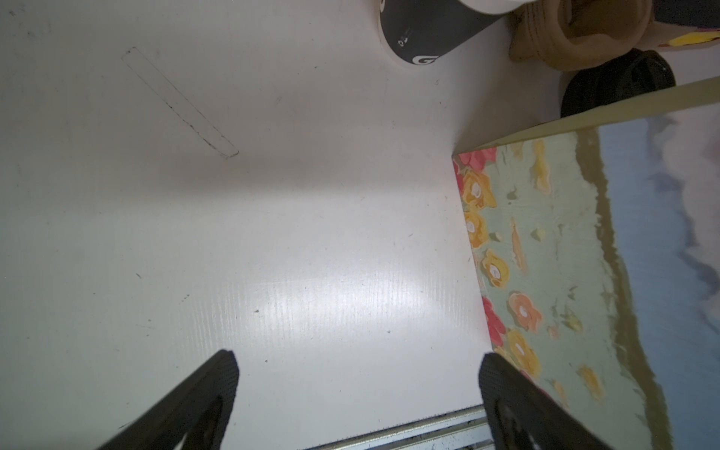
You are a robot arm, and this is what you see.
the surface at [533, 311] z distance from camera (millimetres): 198
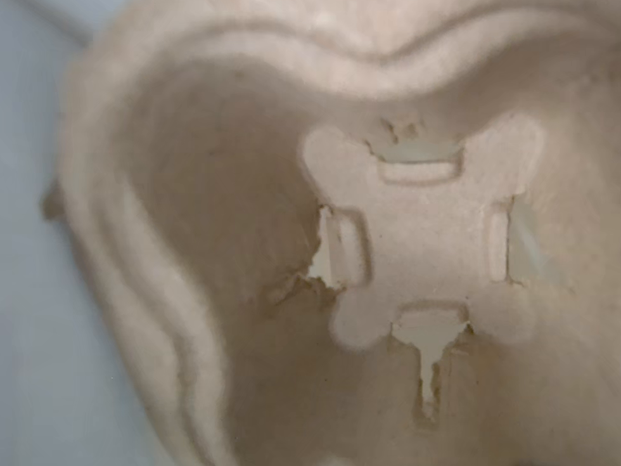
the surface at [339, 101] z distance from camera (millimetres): 65
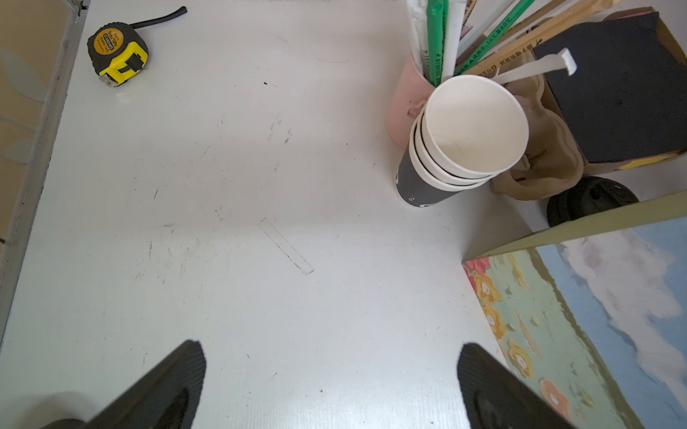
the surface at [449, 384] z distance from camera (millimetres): 303
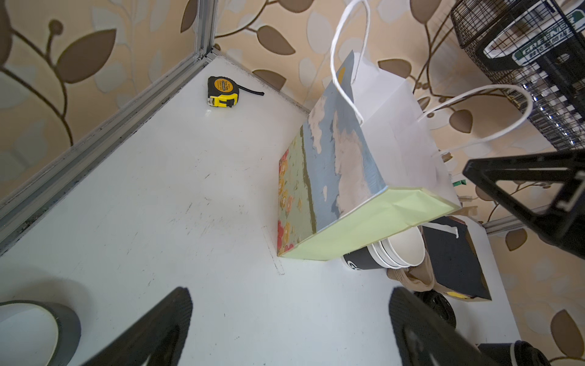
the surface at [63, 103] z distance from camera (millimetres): 306
